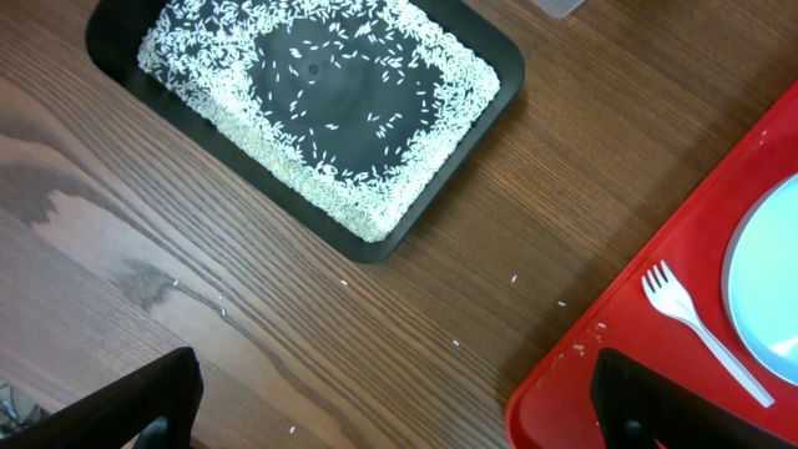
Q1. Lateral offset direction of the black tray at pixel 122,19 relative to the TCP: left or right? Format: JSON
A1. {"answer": "left"}

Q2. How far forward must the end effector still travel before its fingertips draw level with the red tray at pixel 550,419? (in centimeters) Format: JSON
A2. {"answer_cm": 16.4}

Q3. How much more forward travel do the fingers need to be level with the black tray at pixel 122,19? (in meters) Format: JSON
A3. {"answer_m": 0.265}

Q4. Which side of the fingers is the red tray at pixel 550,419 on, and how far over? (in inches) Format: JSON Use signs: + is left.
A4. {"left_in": -5.1}

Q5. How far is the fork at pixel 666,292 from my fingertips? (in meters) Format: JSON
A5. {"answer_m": 0.307}

